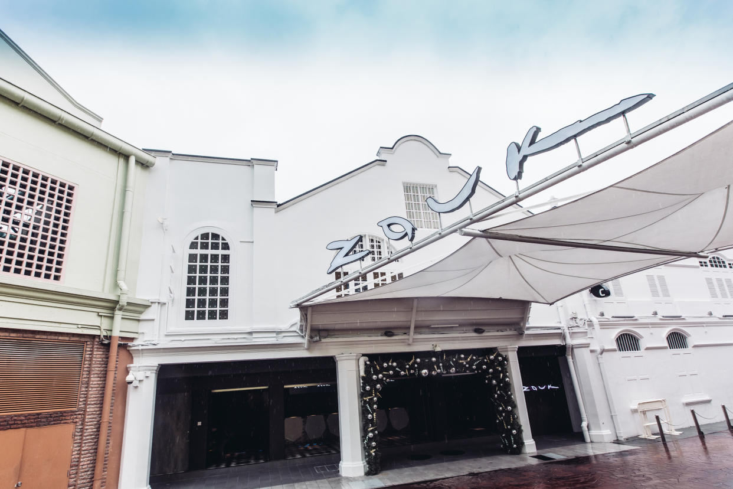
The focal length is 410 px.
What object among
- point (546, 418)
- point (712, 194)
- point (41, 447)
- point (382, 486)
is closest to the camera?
point (712, 194)

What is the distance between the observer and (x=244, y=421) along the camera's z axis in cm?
1437

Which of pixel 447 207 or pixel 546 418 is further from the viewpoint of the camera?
pixel 546 418

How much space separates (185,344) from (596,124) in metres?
10.4

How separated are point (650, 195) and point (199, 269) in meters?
11.0

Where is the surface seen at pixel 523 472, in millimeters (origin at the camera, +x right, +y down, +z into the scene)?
(4135, 5981, 10648)

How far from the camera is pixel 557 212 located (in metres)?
6.66

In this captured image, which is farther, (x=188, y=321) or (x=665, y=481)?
(x=188, y=321)

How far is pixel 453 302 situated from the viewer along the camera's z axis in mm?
12266

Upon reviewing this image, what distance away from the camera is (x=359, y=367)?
1200 centimetres

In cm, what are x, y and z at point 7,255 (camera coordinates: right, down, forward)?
(-781, 24, 880)

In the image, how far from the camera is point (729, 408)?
51.1ft

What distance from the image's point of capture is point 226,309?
11.7 metres

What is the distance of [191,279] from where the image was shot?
11.8 meters

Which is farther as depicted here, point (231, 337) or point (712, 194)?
point (231, 337)

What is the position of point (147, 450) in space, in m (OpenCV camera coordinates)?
(-5.41, 5.10, 10.02)

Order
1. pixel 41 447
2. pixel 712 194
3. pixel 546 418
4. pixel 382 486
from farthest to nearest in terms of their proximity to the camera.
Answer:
1. pixel 546 418
2. pixel 382 486
3. pixel 41 447
4. pixel 712 194

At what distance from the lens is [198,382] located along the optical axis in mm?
13625

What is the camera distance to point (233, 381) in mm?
13758

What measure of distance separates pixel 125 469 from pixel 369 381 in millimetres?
6405

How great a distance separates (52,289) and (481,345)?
11.8 meters

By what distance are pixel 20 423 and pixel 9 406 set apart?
42cm

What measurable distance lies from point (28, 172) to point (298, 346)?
7839 millimetres
